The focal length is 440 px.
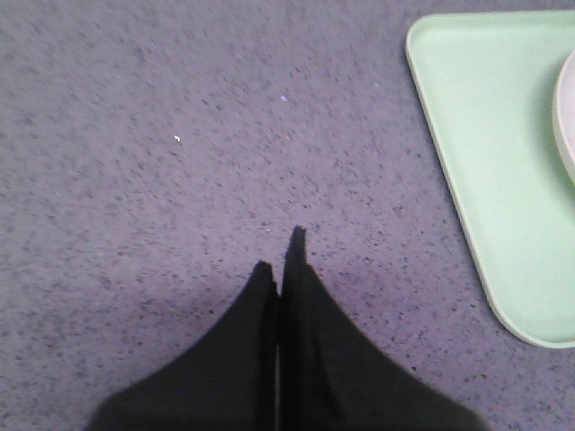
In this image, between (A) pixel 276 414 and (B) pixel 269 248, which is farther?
(B) pixel 269 248

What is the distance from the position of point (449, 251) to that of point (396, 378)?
24.0 cm

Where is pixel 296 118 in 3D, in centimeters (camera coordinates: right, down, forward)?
(0.6, -5.7, 32.5)

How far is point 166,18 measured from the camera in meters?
0.357

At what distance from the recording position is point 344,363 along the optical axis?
70 millimetres

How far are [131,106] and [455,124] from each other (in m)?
0.239

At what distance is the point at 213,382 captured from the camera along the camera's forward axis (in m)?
0.062

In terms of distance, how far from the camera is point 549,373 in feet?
0.855

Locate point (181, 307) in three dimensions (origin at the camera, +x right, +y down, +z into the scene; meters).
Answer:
(-0.063, 0.066, 0.260)

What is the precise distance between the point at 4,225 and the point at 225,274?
0.458 ft

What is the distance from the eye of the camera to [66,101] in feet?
1.039

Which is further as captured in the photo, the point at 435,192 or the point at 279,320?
the point at 435,192

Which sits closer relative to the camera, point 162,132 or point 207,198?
point 207,198

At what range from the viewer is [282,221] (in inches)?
11.36

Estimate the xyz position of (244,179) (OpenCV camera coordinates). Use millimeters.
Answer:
(-30, -11, 300)

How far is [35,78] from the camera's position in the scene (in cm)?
32.3

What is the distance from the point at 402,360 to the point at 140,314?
15.4 cm

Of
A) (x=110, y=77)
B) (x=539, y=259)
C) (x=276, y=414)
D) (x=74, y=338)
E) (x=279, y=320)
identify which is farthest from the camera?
(x=110, y=77)

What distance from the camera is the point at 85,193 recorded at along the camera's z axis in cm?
28.7

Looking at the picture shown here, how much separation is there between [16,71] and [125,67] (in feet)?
0.251

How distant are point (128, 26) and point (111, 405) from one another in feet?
1.154

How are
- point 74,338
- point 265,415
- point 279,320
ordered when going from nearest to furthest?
1. point 265,415
2. point 279,320
3. point 74,338

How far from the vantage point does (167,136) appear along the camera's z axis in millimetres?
311
